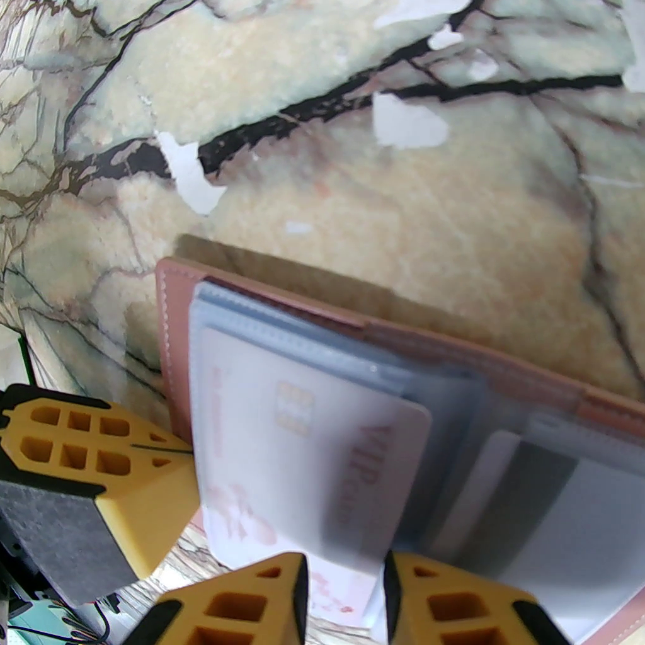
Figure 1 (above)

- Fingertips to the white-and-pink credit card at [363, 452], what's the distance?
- 25 mm
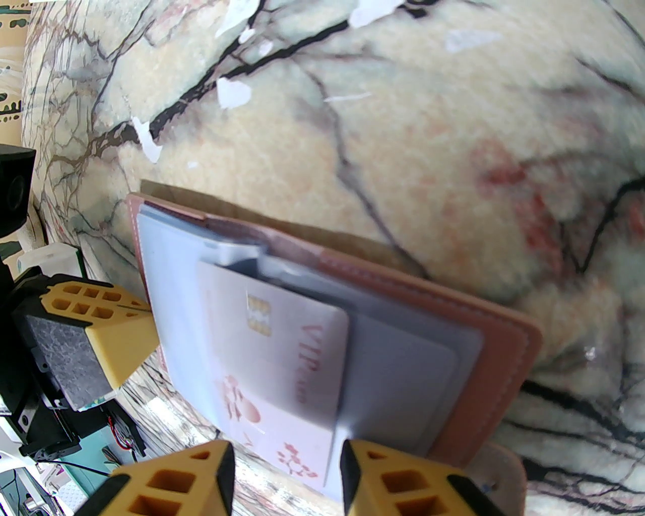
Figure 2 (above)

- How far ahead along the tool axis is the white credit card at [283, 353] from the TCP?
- 16 mm
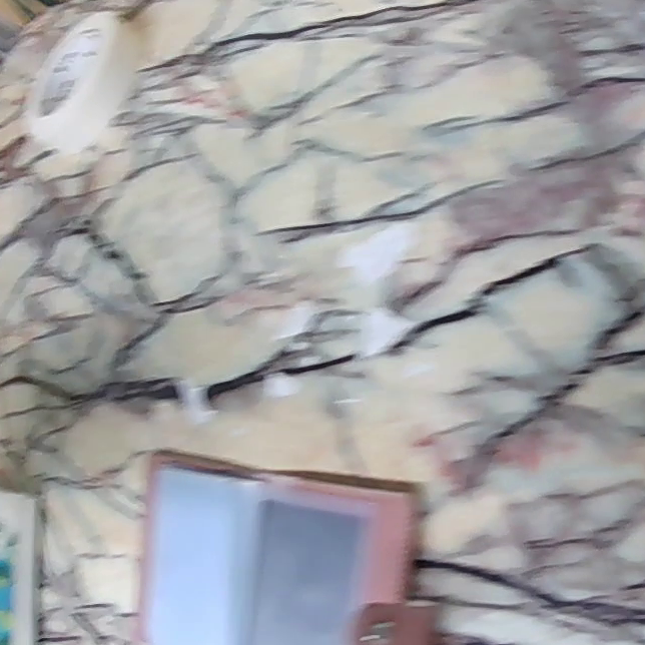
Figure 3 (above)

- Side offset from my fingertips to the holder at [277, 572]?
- 55 mm left
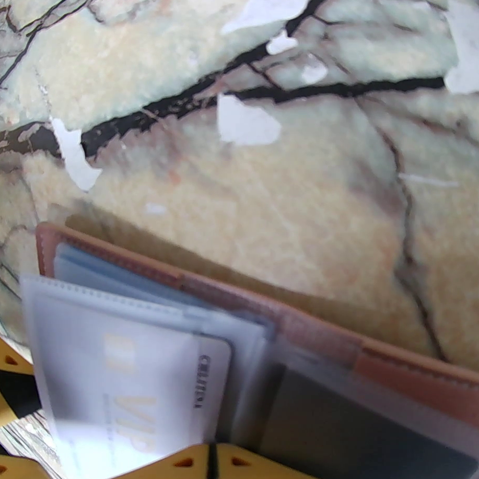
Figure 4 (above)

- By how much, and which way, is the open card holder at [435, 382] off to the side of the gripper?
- 42 mm right
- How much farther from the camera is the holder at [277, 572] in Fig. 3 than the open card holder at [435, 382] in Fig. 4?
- 205 mm
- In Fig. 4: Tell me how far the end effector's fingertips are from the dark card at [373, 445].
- 44 mm
